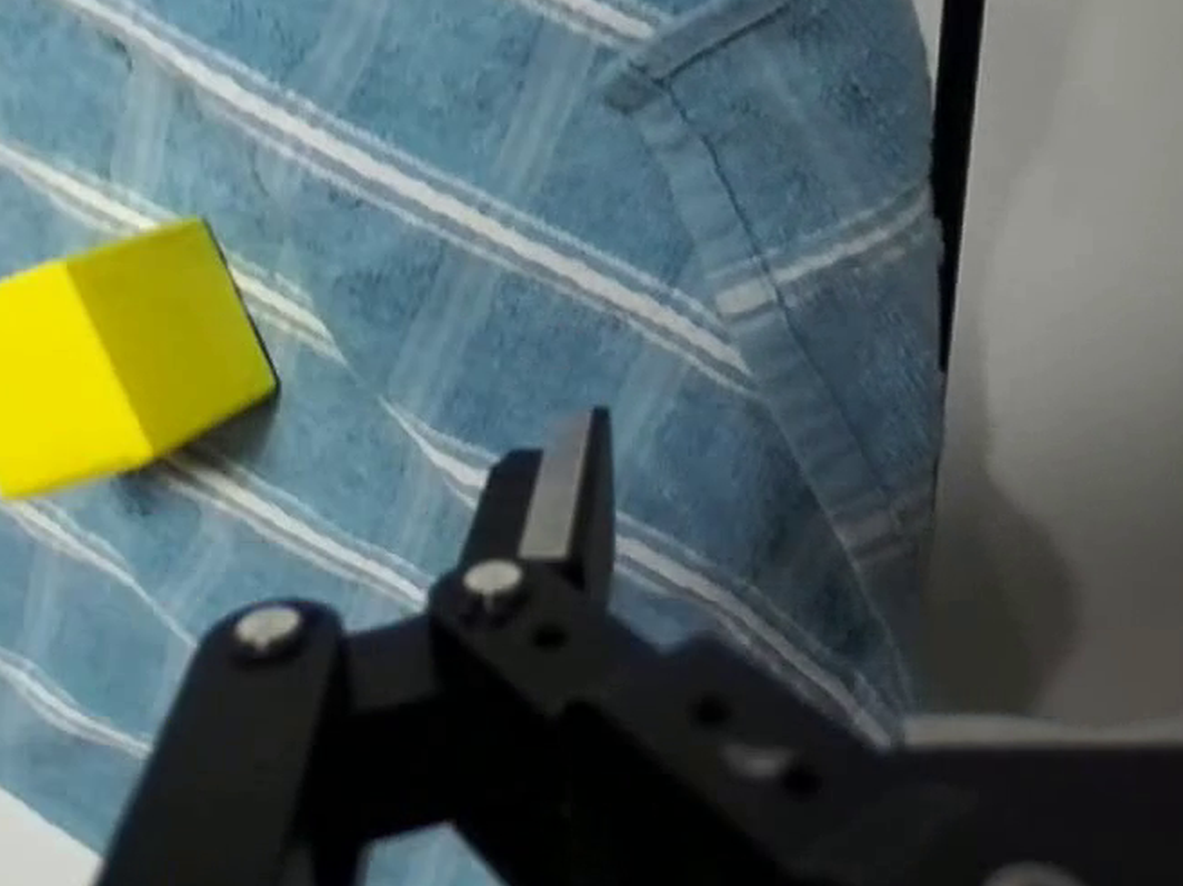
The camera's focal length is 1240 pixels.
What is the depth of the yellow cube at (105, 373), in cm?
27.2
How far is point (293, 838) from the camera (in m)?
0.085
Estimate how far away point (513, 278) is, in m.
0.286
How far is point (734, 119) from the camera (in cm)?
24.9
